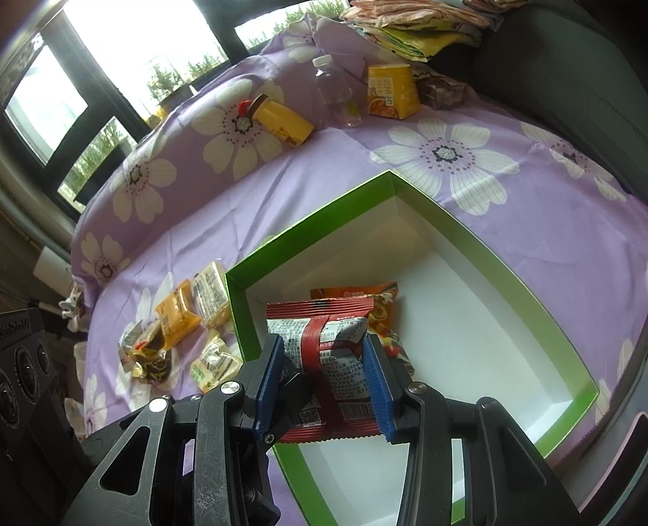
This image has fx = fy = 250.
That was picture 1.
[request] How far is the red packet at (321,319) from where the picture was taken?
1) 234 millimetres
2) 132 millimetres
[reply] 2
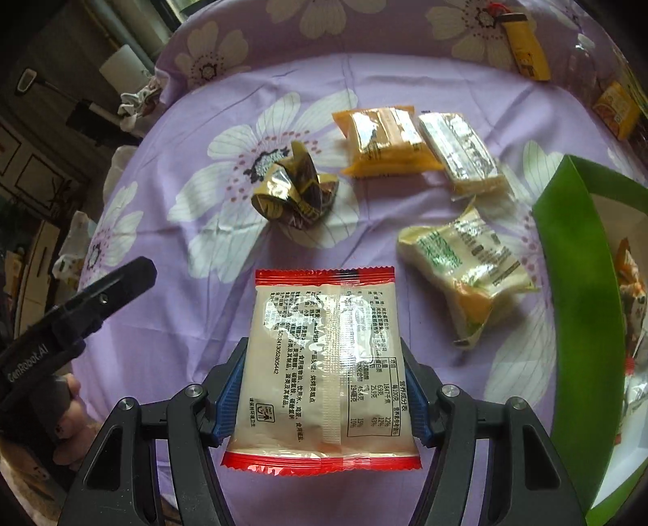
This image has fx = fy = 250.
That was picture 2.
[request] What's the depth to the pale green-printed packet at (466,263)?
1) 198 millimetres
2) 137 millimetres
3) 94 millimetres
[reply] 2
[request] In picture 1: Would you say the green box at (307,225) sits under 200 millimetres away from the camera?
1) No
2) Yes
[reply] 1
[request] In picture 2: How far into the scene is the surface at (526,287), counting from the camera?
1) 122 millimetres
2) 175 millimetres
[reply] 1
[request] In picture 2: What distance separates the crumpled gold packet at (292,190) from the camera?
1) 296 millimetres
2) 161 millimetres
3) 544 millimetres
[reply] 2
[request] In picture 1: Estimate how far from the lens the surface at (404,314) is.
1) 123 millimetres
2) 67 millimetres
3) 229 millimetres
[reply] 3
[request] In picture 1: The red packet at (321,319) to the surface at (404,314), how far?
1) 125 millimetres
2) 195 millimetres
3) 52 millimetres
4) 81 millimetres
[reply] 1
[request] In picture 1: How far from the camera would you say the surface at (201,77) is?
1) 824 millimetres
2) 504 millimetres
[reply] 1
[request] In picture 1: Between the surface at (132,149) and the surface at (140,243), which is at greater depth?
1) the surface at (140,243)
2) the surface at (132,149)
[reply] 2
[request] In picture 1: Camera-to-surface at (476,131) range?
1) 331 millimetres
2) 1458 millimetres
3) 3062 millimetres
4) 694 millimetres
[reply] 1
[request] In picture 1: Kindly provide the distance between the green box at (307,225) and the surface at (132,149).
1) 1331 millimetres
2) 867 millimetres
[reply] 1
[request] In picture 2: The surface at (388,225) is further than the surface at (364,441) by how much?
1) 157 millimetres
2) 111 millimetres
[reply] 2
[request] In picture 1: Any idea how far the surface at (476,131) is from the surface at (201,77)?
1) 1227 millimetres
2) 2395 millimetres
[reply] 1
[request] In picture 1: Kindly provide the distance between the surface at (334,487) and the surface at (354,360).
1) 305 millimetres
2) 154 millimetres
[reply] 2
